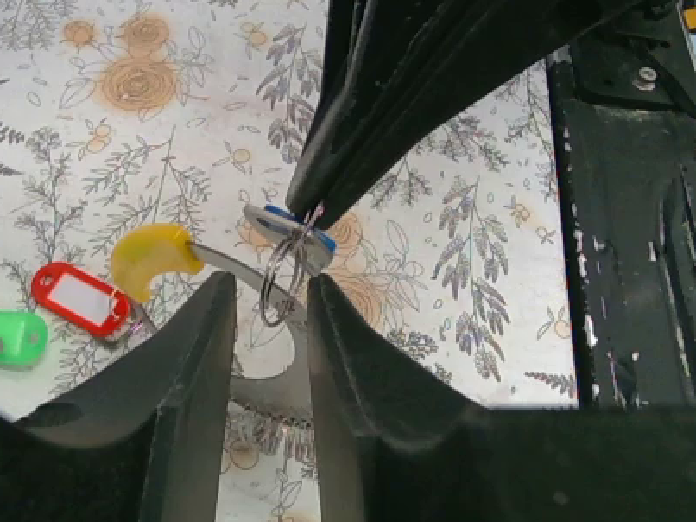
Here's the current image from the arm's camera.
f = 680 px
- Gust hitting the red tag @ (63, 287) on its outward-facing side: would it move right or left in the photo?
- Right.
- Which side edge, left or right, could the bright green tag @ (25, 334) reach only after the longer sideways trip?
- Right.
